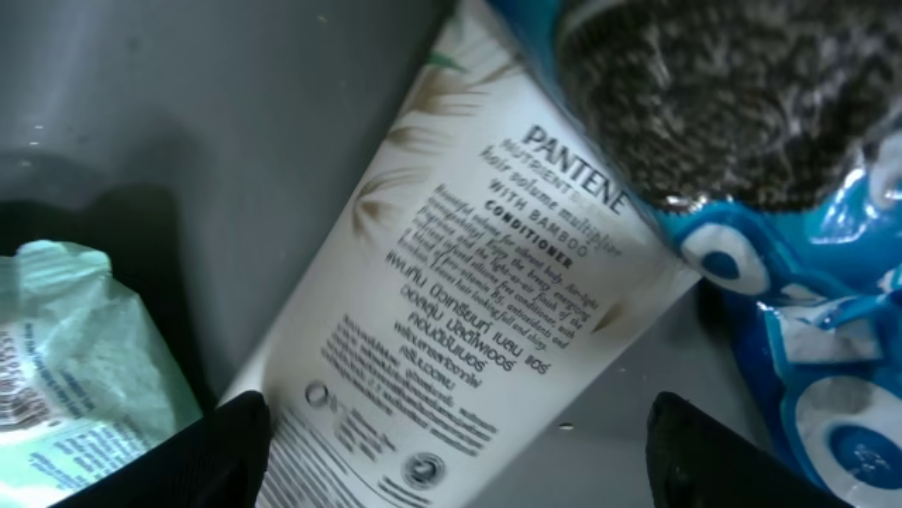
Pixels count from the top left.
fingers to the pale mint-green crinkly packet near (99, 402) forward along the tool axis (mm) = 13
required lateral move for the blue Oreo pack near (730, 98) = right
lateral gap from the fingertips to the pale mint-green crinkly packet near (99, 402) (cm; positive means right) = -8.6
